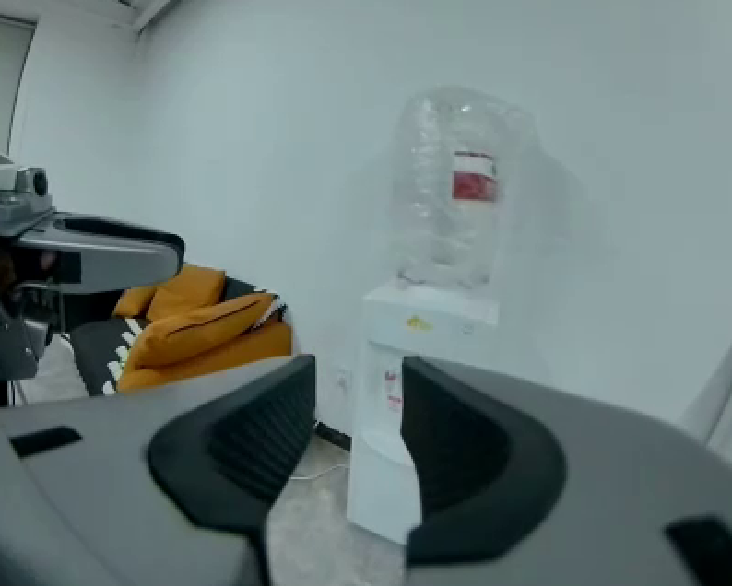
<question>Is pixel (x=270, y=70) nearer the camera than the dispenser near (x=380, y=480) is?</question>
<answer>no</answer>
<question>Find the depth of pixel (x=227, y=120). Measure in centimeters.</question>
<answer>112.4 cm</answer>
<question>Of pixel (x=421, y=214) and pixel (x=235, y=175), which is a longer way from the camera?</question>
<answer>pixel (x=235, y=175)</answer>
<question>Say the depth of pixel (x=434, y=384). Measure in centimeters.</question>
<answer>10.0 cm</answer>
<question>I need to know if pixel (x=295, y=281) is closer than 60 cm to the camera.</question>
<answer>no</answer>
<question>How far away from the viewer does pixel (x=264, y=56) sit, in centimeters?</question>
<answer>94.3 cm</answer>
